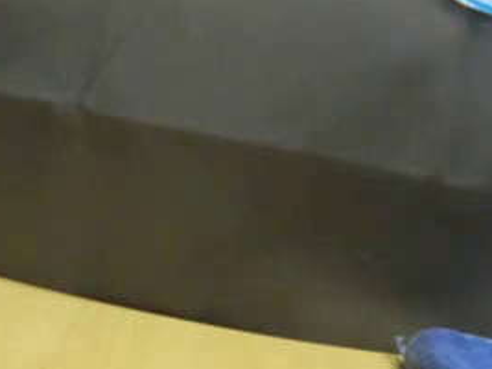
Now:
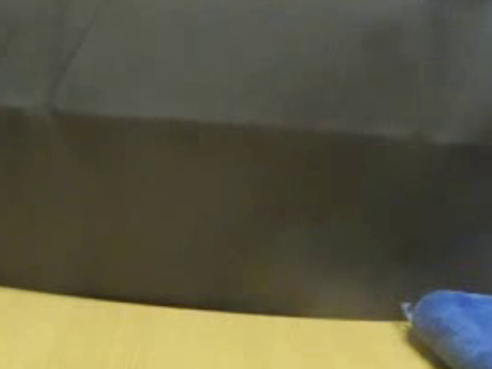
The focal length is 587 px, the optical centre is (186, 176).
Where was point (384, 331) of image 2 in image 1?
[376, 361]
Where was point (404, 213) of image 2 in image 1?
[409, 247]
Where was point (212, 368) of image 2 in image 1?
out of view
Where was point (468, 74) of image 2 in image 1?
[489, 119]
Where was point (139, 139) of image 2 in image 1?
[162, 148]
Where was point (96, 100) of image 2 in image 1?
[125, 105]
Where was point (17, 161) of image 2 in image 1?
[37, 156]
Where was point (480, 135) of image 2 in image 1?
out of view
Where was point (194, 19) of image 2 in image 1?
[233, 36]
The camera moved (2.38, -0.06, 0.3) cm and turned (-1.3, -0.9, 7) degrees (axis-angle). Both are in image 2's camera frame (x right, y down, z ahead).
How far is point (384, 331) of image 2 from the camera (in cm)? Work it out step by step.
Same point in image 1: (376, 361)
Lens distortion: too large to triangulate
Estimated depth ≈ 50.4 cm
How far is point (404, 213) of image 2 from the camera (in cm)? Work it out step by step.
Same point in image 1: (409, 247)
Lens distortion: too large to triangulate
Estimated depth ≈ 51.3 cm
